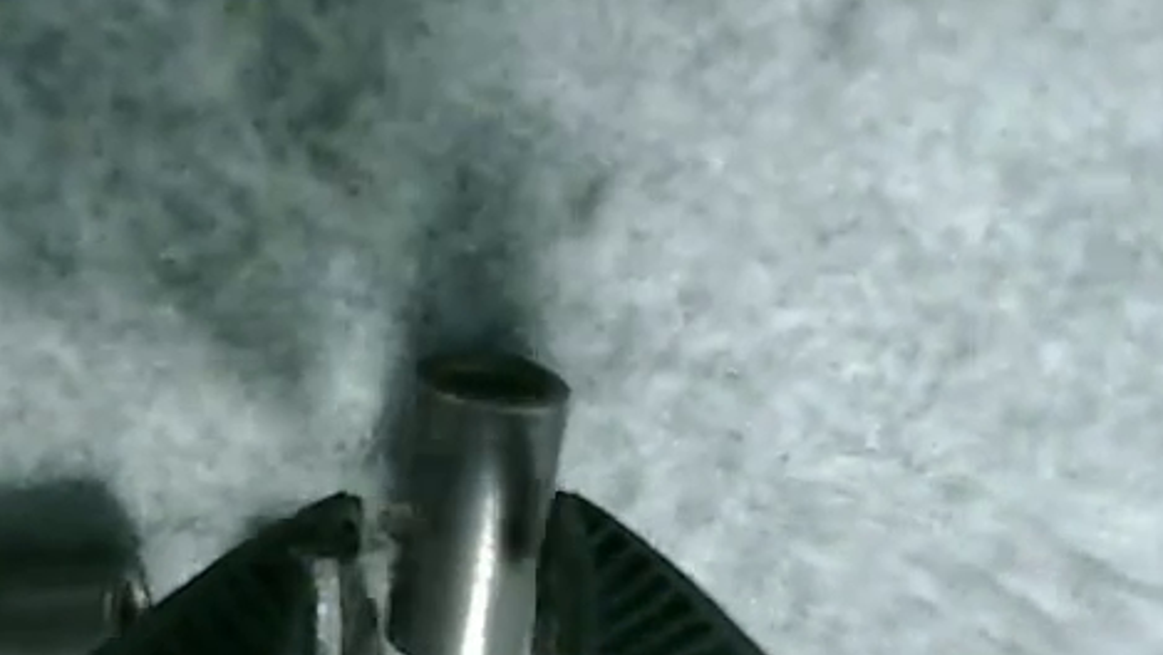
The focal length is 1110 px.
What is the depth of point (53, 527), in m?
0.14
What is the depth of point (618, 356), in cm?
13.4
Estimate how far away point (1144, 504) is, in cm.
14.2
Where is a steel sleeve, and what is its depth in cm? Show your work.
Pixel: (479, 519)
Edge pixels: (398, 502), (547, 525)
Size in the image = √((547 − 398)² + (525 − 502)²) = 151 px
True size ≈ 1.7 cm
Depth = focal length × true size ÷ size in the image = 1110 × 1.7 ÷ 151 = 12.5 cm
